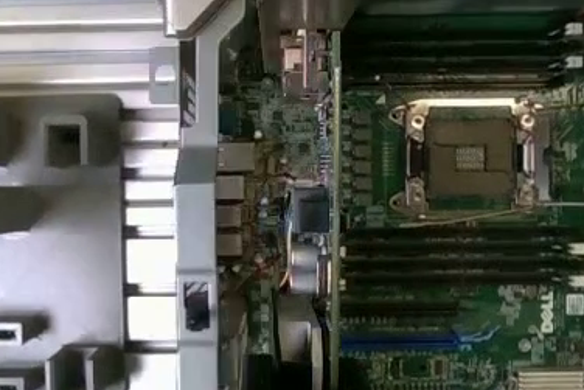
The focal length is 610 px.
Seen from the camera, the CPU socket lies at a depth of 38.7 cm.
To grasp the CPU socket, the gripper must open about 8.5 cm.
